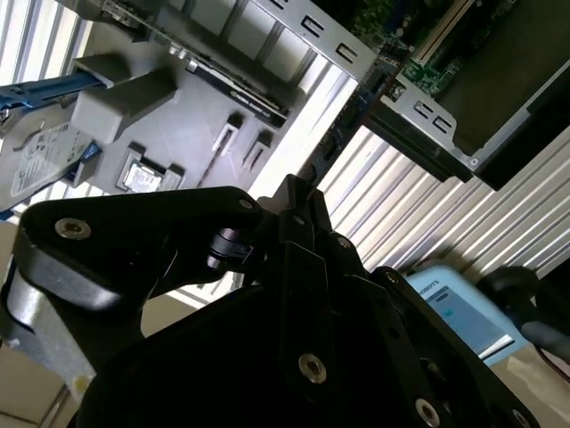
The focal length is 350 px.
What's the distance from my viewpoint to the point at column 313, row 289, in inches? Depth: 3.3 inches.
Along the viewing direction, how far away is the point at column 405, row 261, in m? Roughly 0.455 metres.
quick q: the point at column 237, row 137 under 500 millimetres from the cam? Yes
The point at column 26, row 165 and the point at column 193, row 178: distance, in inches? 6.3 inches
